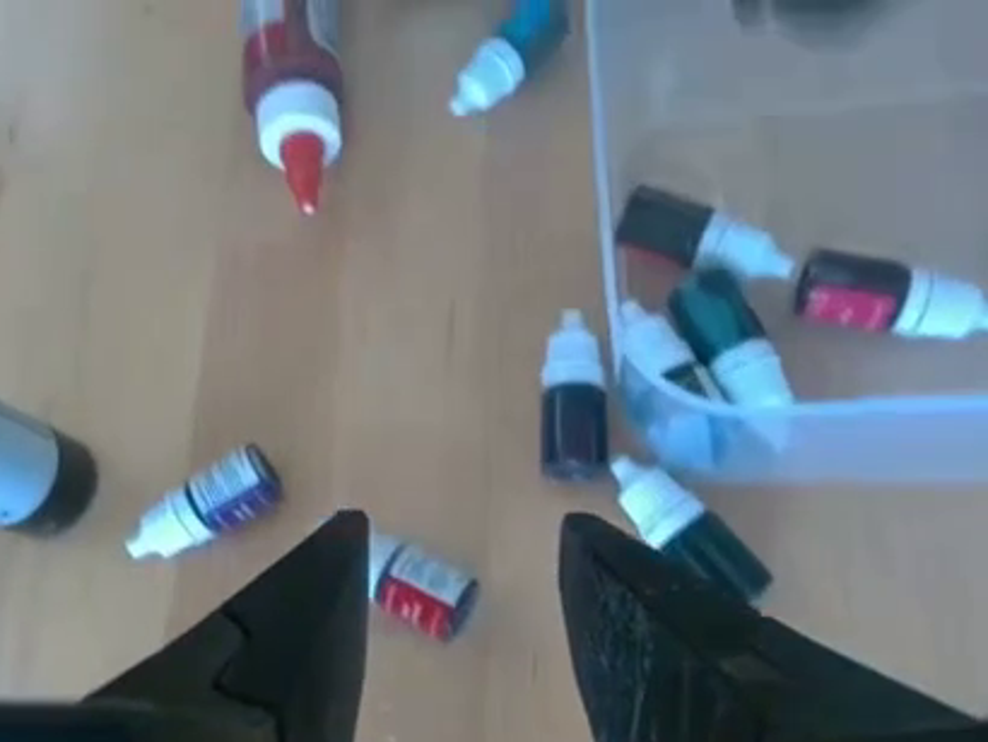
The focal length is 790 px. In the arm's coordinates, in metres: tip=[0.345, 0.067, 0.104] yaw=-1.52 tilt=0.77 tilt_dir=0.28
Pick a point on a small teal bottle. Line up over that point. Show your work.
Small teal bottle: at (516, 51)
Spot straight below the gripper: (523, 656)
Offset right in the image ≈ 0.011 m
Offset up in the image ≈ 0.188 m
Image right, in the arm's axes = (cos(yaw), sin(yaw)) = (cos(-1.52), sin(-1.52)) = (0.051, -0.999)
Image up, in the arm's axes = (-sin(yaw), cos(yaw)) = (0.999, 0.051)
Move = offset right × image right + offset up × image up = 0.011 × (0.051, -0.999) + 0.188 × (0.999, 0.051) = (0.188, -0.001) m
New position = tip + move = (0.345, 0.067) + (0.188, -0.001) = (0.533, 0.066) m
Distance to move = √(0.188² + (-0.001)²) = 0.188 m
Lined up to begin with (within 0.02 m)? 0.188 ≥ 0.02, so no
